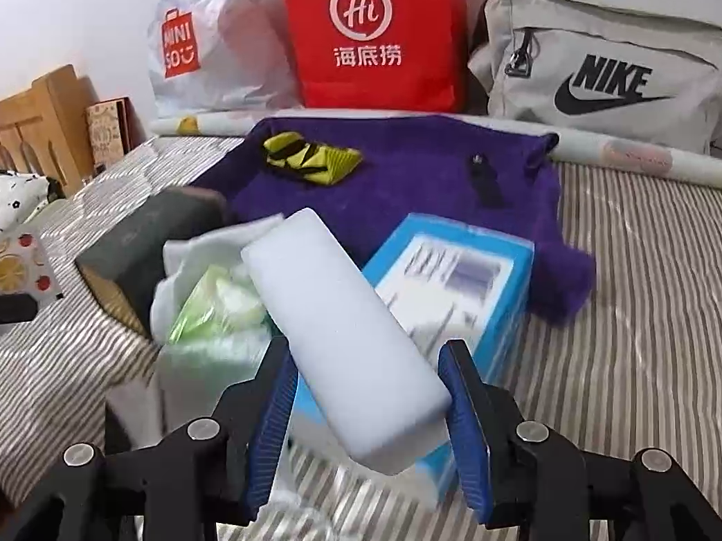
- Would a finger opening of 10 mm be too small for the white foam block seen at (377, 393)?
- Yep.
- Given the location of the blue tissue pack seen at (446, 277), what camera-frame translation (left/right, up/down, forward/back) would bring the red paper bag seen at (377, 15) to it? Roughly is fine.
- Right by 32 mm, then down by 305 mm, then back by 254 mm.
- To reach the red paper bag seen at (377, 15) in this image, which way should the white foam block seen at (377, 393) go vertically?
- Up.
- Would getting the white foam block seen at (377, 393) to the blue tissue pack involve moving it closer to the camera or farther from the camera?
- Farther.
